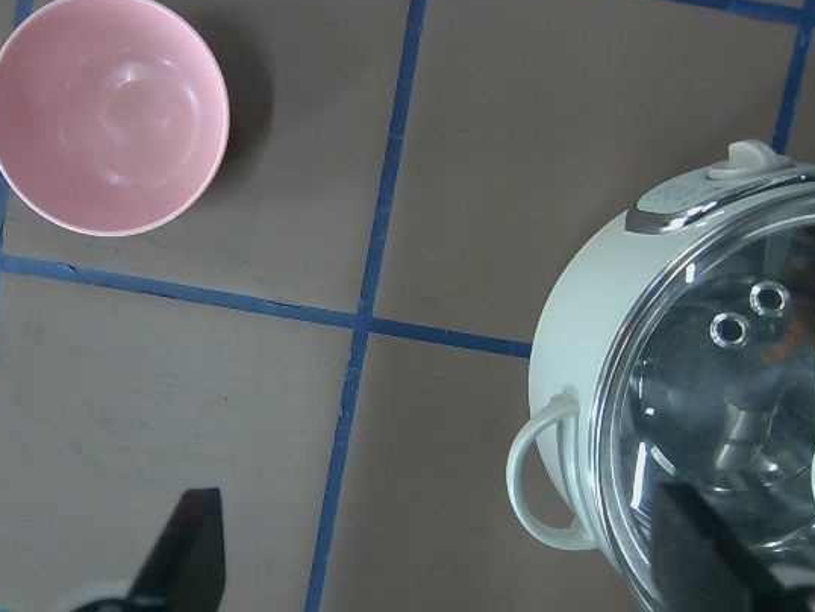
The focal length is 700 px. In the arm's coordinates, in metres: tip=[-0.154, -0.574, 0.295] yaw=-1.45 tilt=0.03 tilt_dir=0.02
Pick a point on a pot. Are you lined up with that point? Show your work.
Pot: at (694, 355)
Where the gripper would land: (394, 305)
Offset right in the image: about 0.175 m
Offset up in the image: about -0.025 m
Image right, in the arm's axes = (cos(yaw), sin(yaw)) = (cos(-1.45), sin(-1.45)) = (0.121, -0.993)
Image up, in the arm's axes = (-sin(yaw), cos(yaw)) = (0.993, 0.121)
Move = offset right * image right + offset up * image up = 0.175 * (0.121, -0.993) + (-0.025) * (0.993, 0.121) = (-0.004, -0.177) m
Goal = tip + move = (-0.154, -0.574) + (-0.004, -0.177) = (-0.158, -0.751) m
Distance to move = sqrt((-0.004)^2 + (-0.177)^2) = 0.177 m
Lined up (within 0.02 m)? 0.177 >= 0.02, so no
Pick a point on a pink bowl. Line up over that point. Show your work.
Pink bowl: at (108, 96)
Where the gripper would land: (394, 305)
Offset right in the image: about -0.176 m
Offset up in the image: about 0.133 m
Image right, in the arm's axes = (cos(yaw), sin(yaw)) = (cos(-1.45), sin(-1.45)) = (0.121, -0.993)
Image up, in the arm's axes = (-sin(yaw), cos(yaw)) = (0.993, 0.121)
Move = offset right * image right + offset up * image up = -0.176 * (0.121, -0.993) + 0.133 * (0.993, 0.121) = (0.111, 0.191) m
Goal = tip + move = (-0.154, -0.574) + (0.111, 0.191) = (-0.043, -0.383) m
Distance to move = sqrt(0.111^2 + 0.191^2) = 0.221 m
Lined up before moving (within 0.02 m)? 0.221 >= 0.02, so no
